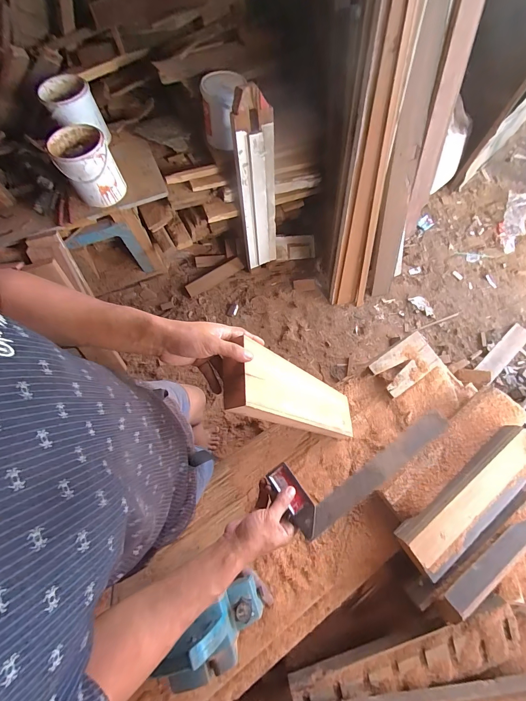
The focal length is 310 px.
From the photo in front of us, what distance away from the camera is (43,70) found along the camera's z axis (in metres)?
1.263

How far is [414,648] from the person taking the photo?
690 mm

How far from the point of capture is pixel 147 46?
1464 mm

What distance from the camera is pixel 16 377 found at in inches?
9.55

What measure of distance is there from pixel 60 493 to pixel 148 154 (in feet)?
5.108

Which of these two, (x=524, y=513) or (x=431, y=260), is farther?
(x=431, y=260)

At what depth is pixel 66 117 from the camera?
1.152 m

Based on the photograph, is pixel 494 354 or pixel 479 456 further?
pixel 494 354

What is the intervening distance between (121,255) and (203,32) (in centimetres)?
105.4

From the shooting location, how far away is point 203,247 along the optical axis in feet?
5.604

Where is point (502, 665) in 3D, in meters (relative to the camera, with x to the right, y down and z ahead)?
(0.563, 0.741, 0.729)

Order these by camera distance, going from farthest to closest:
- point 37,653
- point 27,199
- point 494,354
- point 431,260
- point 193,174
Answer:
point 431,260 > point 494,354 > point 193,174 > point 27,199 > point 37,653

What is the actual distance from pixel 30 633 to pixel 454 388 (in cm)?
104.1

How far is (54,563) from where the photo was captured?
0.213 metres

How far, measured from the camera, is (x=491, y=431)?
0.824 m

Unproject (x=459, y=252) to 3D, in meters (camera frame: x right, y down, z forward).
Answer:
(1.141, -0.571, 1.807)

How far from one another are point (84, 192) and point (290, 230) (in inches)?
38.96

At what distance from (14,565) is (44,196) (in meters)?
1.342

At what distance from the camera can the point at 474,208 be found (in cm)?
194.9

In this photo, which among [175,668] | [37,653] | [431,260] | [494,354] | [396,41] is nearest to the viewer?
[37,653]

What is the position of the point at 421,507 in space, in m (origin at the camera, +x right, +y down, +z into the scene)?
(0.376, 0.371, 0.736)

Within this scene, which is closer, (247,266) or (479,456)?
(479,456)

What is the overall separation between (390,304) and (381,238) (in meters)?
0.358
